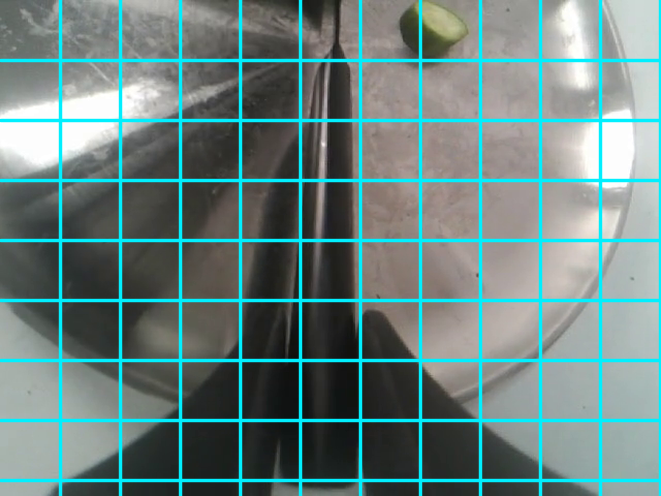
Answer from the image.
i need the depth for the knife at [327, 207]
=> 5.2 in
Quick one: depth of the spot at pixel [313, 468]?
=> 4.0 in
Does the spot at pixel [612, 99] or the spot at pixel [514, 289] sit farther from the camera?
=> The spot at pixel [612, 99]
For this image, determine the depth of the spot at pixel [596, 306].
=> 7.7 in
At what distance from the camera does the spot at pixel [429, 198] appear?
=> 7.2 in
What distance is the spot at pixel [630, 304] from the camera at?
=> 7.9 in
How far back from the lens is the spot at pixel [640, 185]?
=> 8.7 in
